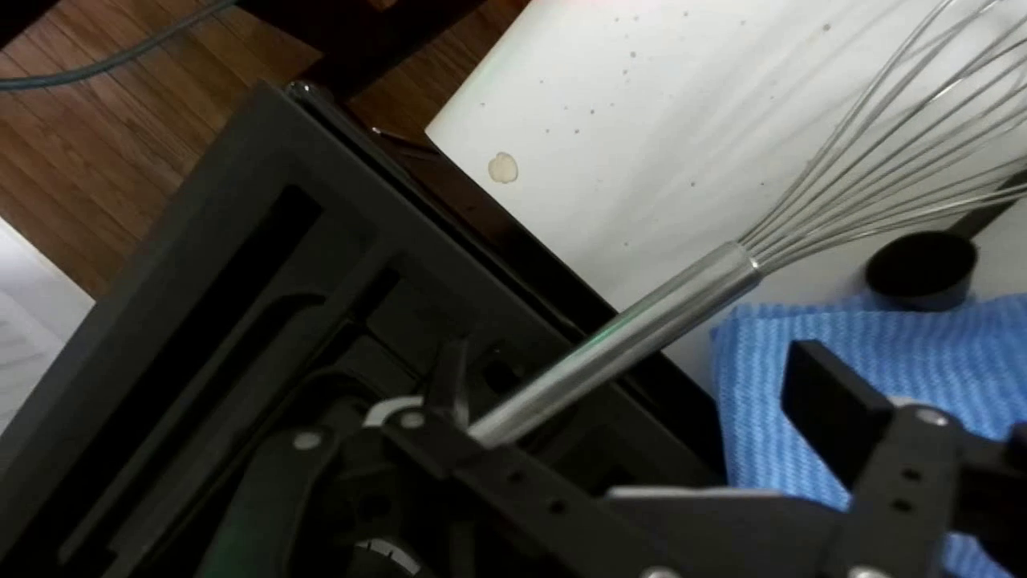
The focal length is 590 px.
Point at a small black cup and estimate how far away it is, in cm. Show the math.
Pixel: (923, 269)
Endpoints: (921, 231), (921, 311)
Size in pixels = 311 - 231 = 80 px
Physical size: about 3.1 cm
Distance from the camera = focal length * physical size / size in pixels = 590 * 3.1 / 80 = 22.9 cm
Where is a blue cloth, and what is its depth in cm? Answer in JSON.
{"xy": [882, 345], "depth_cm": 22.1}
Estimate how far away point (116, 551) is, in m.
0.31
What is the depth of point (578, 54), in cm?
23.7
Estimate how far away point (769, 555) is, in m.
0.08
